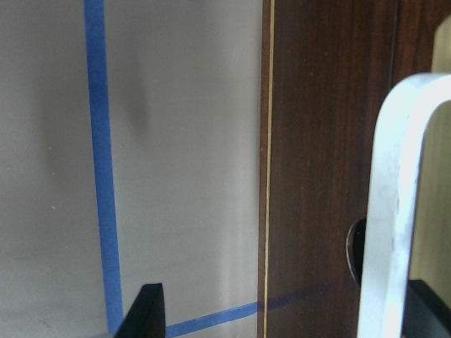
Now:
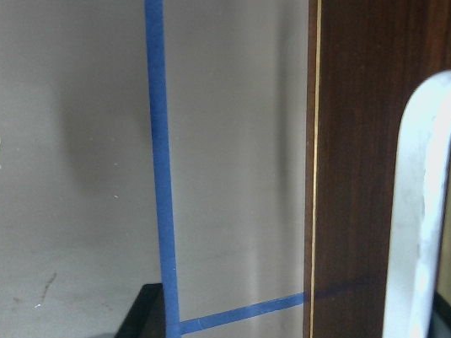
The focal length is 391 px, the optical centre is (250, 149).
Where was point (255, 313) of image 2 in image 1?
[206, 325]
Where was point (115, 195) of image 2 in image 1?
[53, 206]
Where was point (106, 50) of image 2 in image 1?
[42, 55]
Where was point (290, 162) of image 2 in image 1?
[240, 170]
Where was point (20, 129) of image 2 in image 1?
out of view
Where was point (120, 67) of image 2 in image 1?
[57, 72]
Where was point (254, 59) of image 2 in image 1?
[201, 66]
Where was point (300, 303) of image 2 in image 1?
[253, 312]
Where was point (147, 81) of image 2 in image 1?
[87, 87]
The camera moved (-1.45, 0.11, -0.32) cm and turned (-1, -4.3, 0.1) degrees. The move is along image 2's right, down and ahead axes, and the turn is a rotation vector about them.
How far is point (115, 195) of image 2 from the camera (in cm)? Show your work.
Match in image 1: (53, 206)
Lens distortion: small
With the camera's turn undone = (53, 206) rotated by (1, 4.3, -0.1) degrees = (89, 198)
Parallax in x = 89 - 115 = -26 px
Pixels from centre = 89 - 250 = -161 px
Depth = (focal length × move right - pixels from centre × move ahead) / parallax = (391 × (-1.45) - (-161) × (-0.32)) / (-26) = (-566.95 - 51.52) / (-26) = -618.47 / (-26) = 23.8 cm
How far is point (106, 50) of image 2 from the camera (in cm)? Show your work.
Match in image 1: (42, 55)
Lens distortion: small
With the camera's turn undone = (42, 55) rotated by (1, 4.3, -0.1) degrees = (77, 52)
Parallax in x = 77 - 106 = -29 px
Pixels from centre = 77 - 250 = -173 px
Depth = (focal length × move right - pixels from centre × move ahead) / parallax = (391 × (-1.45) - (-173) × (-0.32)) / (-29) = (-566.95 - 55.36) / (-29) = -622.31 / (-29) = 21.5 cm
